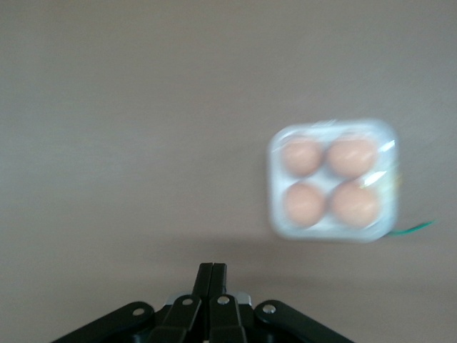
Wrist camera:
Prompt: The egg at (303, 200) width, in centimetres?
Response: 3.4 centimetres.

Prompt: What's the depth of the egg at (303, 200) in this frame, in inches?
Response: 9.5 inches.

